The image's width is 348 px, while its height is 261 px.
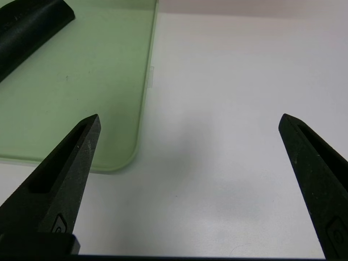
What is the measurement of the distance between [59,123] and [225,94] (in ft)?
0.685

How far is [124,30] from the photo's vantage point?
322 mm

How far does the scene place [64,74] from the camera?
0.305 metres

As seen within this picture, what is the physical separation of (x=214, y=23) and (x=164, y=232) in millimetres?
275

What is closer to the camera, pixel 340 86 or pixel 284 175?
pixel 284 175

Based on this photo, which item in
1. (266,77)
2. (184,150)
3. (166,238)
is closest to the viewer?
(166,238)

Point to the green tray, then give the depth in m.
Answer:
[80,91], 0.298 m

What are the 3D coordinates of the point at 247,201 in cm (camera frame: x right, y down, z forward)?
(8.1, 7.8, 25.8)

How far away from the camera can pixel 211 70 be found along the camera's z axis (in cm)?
30.3

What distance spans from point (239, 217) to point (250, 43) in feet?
0.724

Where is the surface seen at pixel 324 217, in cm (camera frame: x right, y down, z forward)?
(5.0, 2.9, 7.9)

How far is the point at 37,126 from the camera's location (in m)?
0.286

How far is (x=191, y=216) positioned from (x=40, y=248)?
0.218m

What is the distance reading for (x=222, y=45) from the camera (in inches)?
12.34

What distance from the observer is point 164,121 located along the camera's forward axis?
0.940ft

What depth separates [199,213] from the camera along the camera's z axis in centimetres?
25.6

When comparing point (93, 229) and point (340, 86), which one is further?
point (340, 86)

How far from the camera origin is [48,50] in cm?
31.6
